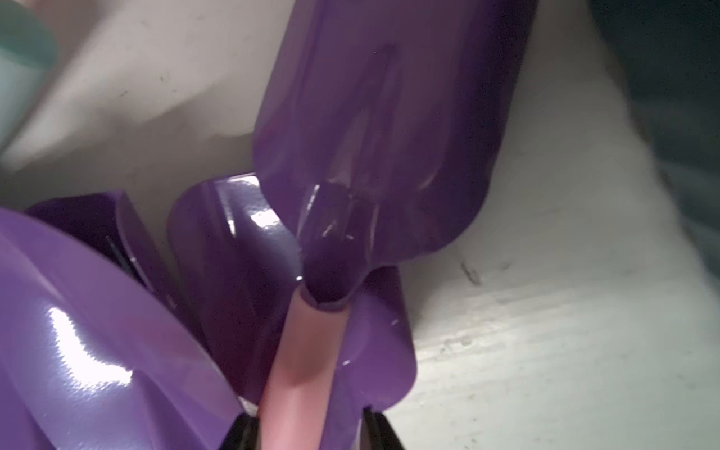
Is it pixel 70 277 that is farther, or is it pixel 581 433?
pixel 581 433

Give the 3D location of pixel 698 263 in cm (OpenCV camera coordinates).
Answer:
(9.3, 1.0, 12.0)

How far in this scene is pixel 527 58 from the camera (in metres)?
0.111

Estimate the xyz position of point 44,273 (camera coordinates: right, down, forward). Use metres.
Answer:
(-0.084, 0.012, 0.090)

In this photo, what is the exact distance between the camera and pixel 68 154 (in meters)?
0.127

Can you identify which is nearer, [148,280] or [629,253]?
[148,280]

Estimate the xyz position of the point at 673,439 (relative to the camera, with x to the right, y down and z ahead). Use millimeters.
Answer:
(95, 62, 134)

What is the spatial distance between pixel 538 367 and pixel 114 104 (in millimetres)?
165

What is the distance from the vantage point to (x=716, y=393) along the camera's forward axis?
0.129 m

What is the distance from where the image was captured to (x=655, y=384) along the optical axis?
5.12 inches

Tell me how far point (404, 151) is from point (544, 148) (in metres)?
0.047

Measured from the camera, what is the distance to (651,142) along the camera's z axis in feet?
0.367

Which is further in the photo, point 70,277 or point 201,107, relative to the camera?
point 201,107

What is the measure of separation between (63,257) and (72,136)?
6.0 cm

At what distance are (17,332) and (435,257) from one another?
0.422 ft

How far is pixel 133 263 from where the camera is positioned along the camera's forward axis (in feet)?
0.322

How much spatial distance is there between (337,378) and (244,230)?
5.1 centimetres

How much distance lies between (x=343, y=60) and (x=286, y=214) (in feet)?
0.128

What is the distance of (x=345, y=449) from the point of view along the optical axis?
12.4 cm

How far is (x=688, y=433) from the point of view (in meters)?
0.133

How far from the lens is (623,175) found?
116mm
